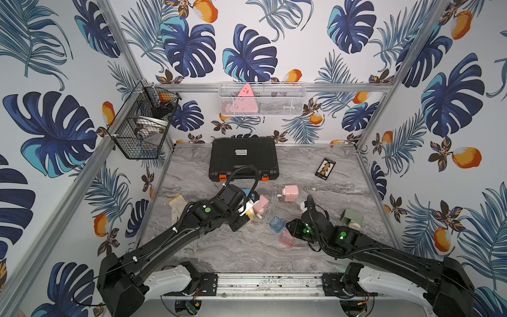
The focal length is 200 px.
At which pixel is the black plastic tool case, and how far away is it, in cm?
(256, 157), 107.8 cm
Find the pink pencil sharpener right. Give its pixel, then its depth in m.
(290, 193), 0.938 m
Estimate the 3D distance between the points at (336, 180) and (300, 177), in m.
0.194
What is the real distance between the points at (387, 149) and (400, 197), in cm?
25.0
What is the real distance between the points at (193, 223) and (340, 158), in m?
0.973
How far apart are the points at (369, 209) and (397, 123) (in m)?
0.420
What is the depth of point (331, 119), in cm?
112.8
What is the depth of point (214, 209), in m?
0.547
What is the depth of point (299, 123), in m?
1.155
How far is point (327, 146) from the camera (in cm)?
127.0
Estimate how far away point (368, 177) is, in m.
1.140
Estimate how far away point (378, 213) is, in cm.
96.0
